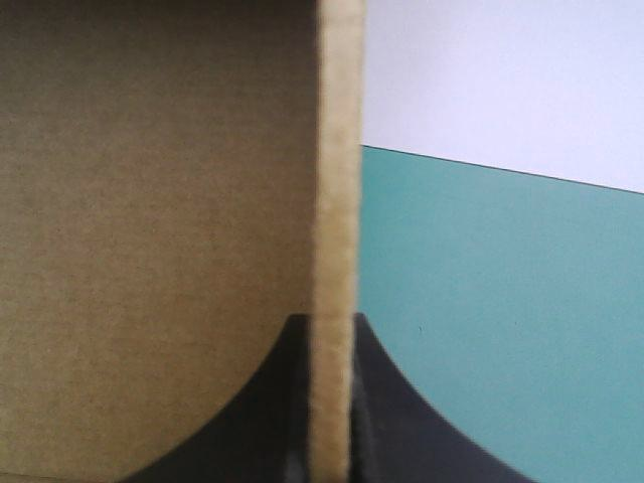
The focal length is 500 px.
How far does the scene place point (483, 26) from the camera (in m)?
0.60

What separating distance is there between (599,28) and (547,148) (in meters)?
0.15

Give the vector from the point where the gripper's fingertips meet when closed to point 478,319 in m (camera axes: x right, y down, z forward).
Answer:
(0.154, 0.068, 0.369)

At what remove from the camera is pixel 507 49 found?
23.74 inches

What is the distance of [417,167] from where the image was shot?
59.1cm

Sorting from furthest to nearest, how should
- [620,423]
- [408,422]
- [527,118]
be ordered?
[527,118] > [620,423] > [408,422]

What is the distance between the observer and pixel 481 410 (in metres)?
0.45

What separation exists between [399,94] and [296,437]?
0.59 meters

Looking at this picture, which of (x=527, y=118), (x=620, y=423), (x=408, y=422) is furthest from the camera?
(x=527, y=118)

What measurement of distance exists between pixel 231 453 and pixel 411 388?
0.04 m

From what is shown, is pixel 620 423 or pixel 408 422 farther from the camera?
pixel 620 423

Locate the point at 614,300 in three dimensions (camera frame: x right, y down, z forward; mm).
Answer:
(281, 79, 481)

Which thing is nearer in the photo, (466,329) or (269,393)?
(269,393)

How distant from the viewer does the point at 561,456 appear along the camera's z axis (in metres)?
0.42

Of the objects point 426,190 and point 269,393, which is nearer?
point 269,393

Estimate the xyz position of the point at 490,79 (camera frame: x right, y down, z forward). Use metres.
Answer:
(0.206, -0.168, 0.608)

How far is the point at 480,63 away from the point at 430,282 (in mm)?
282

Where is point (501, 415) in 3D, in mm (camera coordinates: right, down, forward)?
(160, 175, 446)

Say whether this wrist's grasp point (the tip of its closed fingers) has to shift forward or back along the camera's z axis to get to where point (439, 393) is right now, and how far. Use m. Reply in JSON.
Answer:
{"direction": "forward", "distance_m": 0.340}

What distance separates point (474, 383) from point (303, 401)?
0.42m

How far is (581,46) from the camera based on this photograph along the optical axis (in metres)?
0.59

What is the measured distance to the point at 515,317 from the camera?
1.598 feet

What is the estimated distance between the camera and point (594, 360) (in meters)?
0.46

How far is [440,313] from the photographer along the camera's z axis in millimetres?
499

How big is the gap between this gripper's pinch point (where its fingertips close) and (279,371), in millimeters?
34

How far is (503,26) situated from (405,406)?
24.20 inches

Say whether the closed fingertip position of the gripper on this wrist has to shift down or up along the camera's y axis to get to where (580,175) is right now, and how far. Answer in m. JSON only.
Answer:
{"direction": "up", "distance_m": 0.079}
